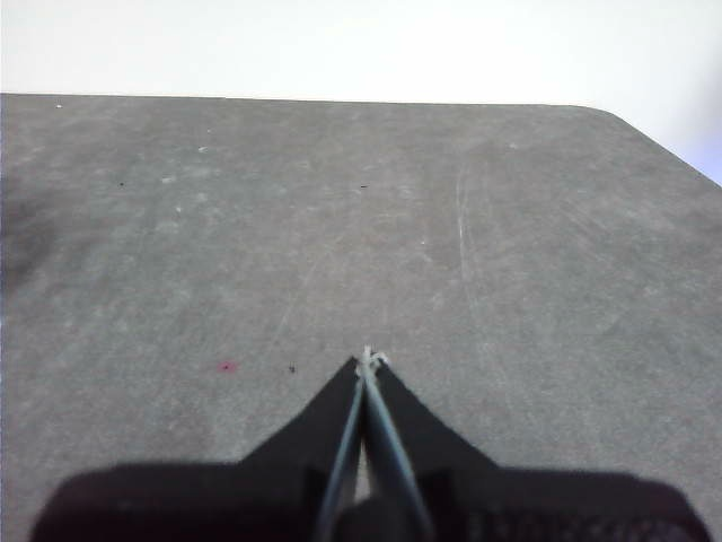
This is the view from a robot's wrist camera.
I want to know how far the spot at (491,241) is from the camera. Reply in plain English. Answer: Approximately 42.1 cm.
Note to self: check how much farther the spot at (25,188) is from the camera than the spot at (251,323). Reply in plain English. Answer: Estimated 13.8 cm.
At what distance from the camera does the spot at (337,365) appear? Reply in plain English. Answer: Maybe 29.5 cm.
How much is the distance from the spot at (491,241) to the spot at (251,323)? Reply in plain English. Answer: They're about 21.0 cm apart.
